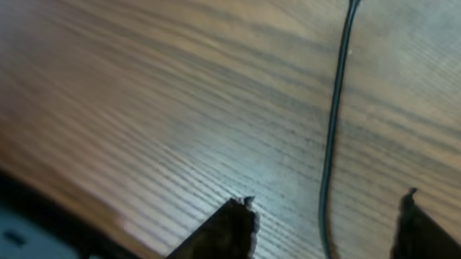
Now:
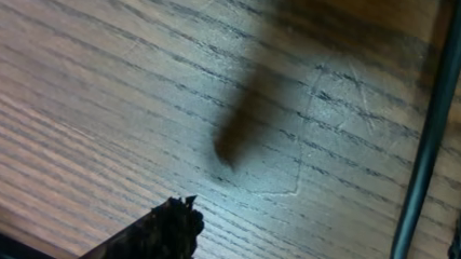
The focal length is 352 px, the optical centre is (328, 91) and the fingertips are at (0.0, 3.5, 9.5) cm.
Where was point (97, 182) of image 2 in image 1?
[183, 186]
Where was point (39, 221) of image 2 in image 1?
[132, 218]
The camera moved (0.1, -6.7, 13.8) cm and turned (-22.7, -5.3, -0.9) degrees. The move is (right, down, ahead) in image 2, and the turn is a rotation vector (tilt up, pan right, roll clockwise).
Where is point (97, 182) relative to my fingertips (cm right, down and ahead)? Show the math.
In image 1: (183, 186)
Lens distortion: small
Without the rotation = (183, 186) rotated by (22.7, 5.3, 0.9) degrees = (223, 41)
Disparity in y = 41 - 182 = -141 px
Pixels from centre = 41 - 91 = -50 px
Depth = (focal length × move down - pixels from centre × move ahead) / disparity = (352 × (-6.7) - (-50) × 13.8) / (-141) = (-2358.4 - (-690)) / (-141) = -1668.4 / (-141) = 11.8 cm
Right of the camera = (x - centre x) × depth / focal length = (97 - 328) × 11.8 / 352 = -7.7 cm
Down from the camera = (y - centre y) × depth / focal length = (182 - 91) × 11.8 / 352 = 3.1 cm
From the fingertips = (right, down, depth) - fingertips = (-7.7, 3.1, 11.8) - (0.0, 3.5, 9.5) = (-7.7, -0.4, 2.3) cm
Between the fingers? no
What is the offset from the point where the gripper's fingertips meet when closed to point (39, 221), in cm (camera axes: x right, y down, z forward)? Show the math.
In image 1: (132, 218)
Lens distortion: small
Without the rotation = (132, 218) rotated by (22.7, 5.3, 0.9) degrees = (181, 69)
Disparity in y = 69 - 221 = -152 px
Pixels from centre = 69 - 91 = -22 px
Depth = (focal length × move down - pixels from centre × move ahead) / disparity = (352 × (-6.7) - (-22) × 13.8) / (-152) = (-2358.4 - (-303.6)) / (-152) = -2054.8 / (-152) = 13.5 cm
Right of the camera ≈ -11.2 cm
Down from the camera ≈ 5.1 cm
From the fingertips = (right, down, depth) - fingertips = (-11.2, 5.1, 13.5) - (0.0, 3.5, 9.5) = (-11.2, 1.6, 4.0) cm
Between the fingers? no
